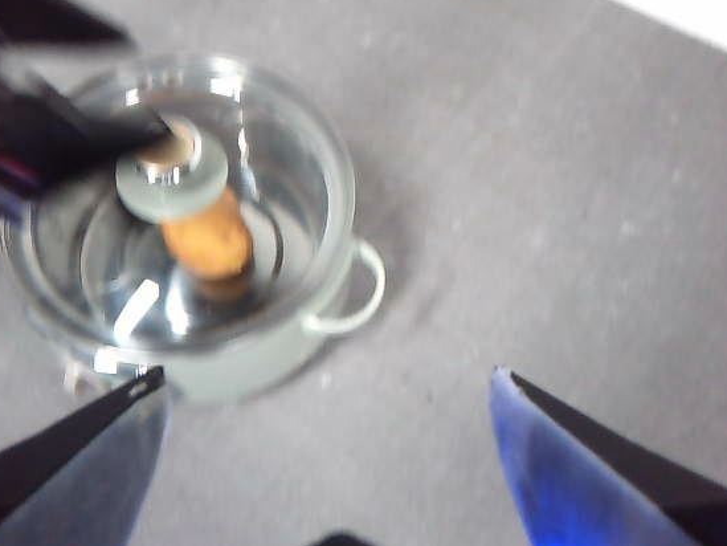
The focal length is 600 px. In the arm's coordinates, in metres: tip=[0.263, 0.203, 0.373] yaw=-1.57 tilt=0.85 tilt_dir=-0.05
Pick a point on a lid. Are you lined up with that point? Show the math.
Lid: at (99, 273)
Going straight down, the gripper lands at: (296, 520)
Error right in the image ≈ -0.168 m
Error up in the image ≈ 0.180 m
Image right, in the arm's axes = (cos(yaw), sin(yaw)) = (cos(-1.57), sin(-1.57)) = (0.001, -1.000)
Image up, in the arm's axes = (-sin(yaw), cos(yaw)) = (1.000, 0.001)
Move = error right * image right + error up * image up = -0.168 * (0.001, -1.000) + 0.180 * (1.000, 0.001) = (0.180, 0.168) m
Goal = tip + move = (0.263, 0.203) + (0.180, 0.168) = (0.443, 0.371) m
Distance to move = sqrt(0.180^2 + 0.168^2) = 0.246 m
Lined up (within 0.02 m)? 0.246 >= 0.02, so no
